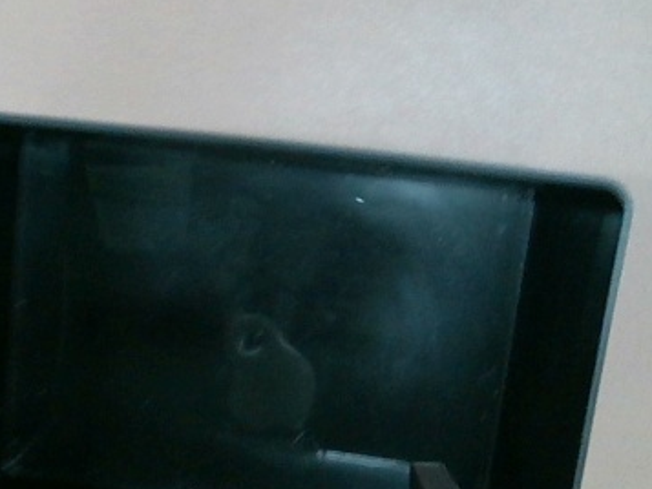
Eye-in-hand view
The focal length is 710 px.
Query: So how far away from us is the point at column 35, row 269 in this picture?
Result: 42.3 cm
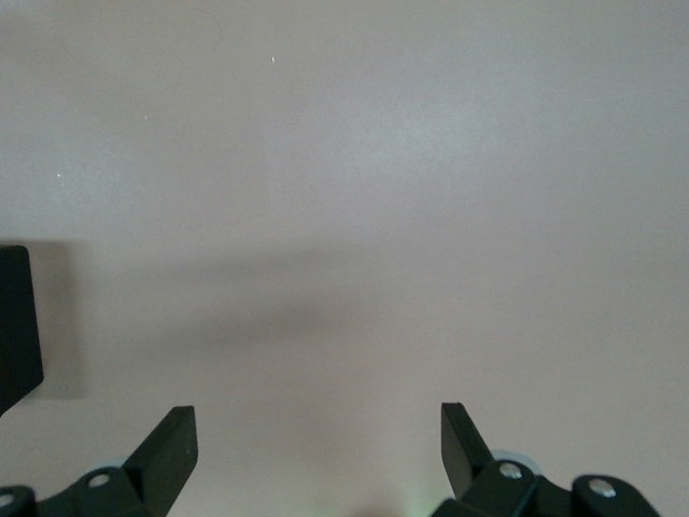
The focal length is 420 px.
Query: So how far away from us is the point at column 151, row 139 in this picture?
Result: 59.6 cm
